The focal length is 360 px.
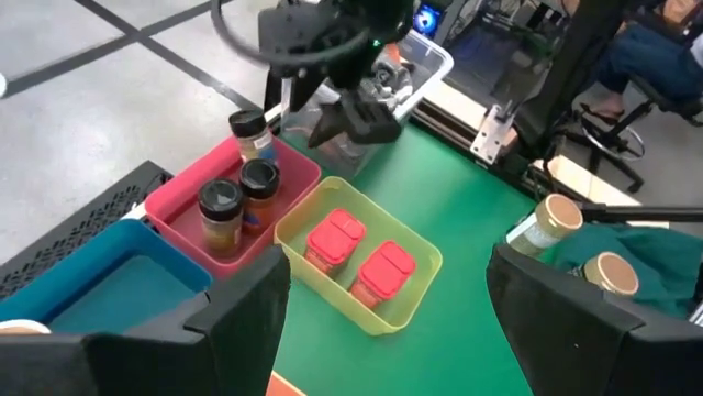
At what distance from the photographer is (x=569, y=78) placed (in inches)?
19.17

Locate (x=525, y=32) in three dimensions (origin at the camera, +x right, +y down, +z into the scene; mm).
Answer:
(1218, -1202, 2516)

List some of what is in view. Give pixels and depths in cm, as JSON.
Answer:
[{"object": "yellow tray", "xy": [423, 248], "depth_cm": 46.5}, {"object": "teal tray", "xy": [110, 279], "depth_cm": 38.7}]

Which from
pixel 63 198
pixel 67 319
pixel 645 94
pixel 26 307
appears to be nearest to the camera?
pixel 26 307

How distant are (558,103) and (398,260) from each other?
0.35 metres

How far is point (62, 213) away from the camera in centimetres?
123.1

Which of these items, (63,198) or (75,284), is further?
(63,198)

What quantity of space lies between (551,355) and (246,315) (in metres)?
0.07

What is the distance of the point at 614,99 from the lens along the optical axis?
2.17 m

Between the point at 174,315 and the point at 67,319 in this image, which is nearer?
the point at 174,315

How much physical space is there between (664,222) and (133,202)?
98.8 cm

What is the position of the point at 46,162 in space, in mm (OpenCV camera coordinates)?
(-1156, -146, 1319)

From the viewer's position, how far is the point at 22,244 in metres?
1.15

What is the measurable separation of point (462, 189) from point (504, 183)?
102mm

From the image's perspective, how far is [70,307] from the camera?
0.36 meters

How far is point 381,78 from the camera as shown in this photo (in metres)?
0.52

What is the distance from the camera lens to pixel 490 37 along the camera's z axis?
2.51m

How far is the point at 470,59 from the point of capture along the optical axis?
7.498 feet
